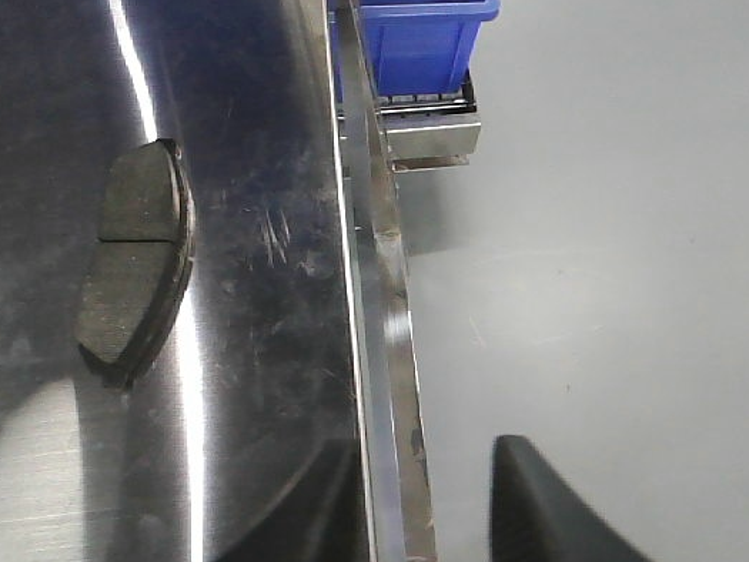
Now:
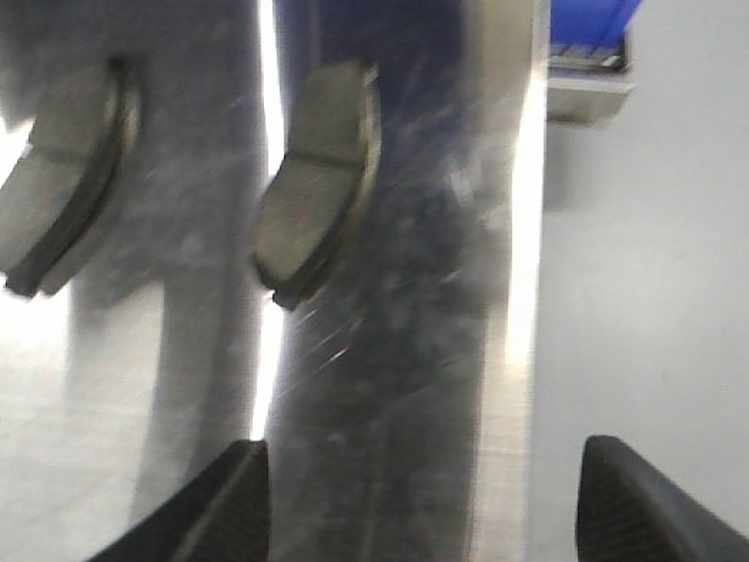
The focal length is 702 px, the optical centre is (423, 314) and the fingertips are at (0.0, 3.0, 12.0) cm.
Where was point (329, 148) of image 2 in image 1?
[141, 228]
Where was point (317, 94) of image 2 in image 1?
[123, 180]
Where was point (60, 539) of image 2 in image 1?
out of view
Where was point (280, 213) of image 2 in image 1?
[99, 299]
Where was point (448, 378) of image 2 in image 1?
[286, 423]
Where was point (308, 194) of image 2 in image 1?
[126, 276]
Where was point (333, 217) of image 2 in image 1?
[152, 293]
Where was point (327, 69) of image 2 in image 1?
[131, 154]
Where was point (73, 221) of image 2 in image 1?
out of view
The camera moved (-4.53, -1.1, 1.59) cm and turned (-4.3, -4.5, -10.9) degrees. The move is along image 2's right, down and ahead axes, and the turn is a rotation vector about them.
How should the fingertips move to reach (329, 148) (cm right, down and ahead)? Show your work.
Same point in image 1: (141, 228)
Lens distortion: small
With the camera's turn undone = (141, 228) rotated by (4.3, 4.5, 10.9) degrees = (225, 131)
Parallax in x = 225 - 329 = -104 px
Pixels from centre = 225 - 423 = -198 px
Depth = (focal length * move right - pixels from centre * move ahead) / parallax = (702 * (-4.53) - (-198) * 1.59) / (-104) = (-3180.06 - (-314.82)) / (-104) = -2865.24 / (-104) = 27.6 cm
Right of the camera = (x - centre x) * depth / focal length = (329 - 423) * 27.6 / 702 = -3.7 cm
Down from the camera = (y - centre y) * depth / focal length = (148 - 314) * 27.6 / 702 = -6.5 cm
From the fingertips = (right, down, depth) - fingertips = (-3.7, -6.5, 27.6) - (0.0, 3.0, 12.0) = (-3.7, -9.5, 15.6) cm
Would closing now pinch that exact spot? no
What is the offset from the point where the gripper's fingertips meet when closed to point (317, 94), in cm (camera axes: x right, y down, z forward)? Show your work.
Same point in image 1: (123, 180)
Lens distortion: small
With the camera's turn undone = (123, 180) rotated by (4.3, 4.5, 10.9) degrees = (216, 80)
Parallax in x = 216 - 317 = -101 px
Pixels from centre = 216 - 423 = -207 px
Depth = (focal length * move right - pixels from centre * move ahead) / parallax = (702 * (-4.53) - (-207) * 1.59) / (-101) = (-3180.06 - (-329.13)) / (-101) = -2850.93 / (-101) = 28.2 cm
Right of the camera = (x - centre x) * depth / focal length = (317 - 423) * 28.2 / 702 = -4.3 cm
Down from the camera = (y - centre y) * depth / focal length = (94 - 314) * 28.2 / 702 = -8.8 cm
From the fingertips = (right, down, depth) - fingertips = (-4.3, -8.8, 28.2) - (0.0, 3.0, 12.0) = (-4.3, -11.8, 16.2) cm
Would closing now pinch that exact spot? no
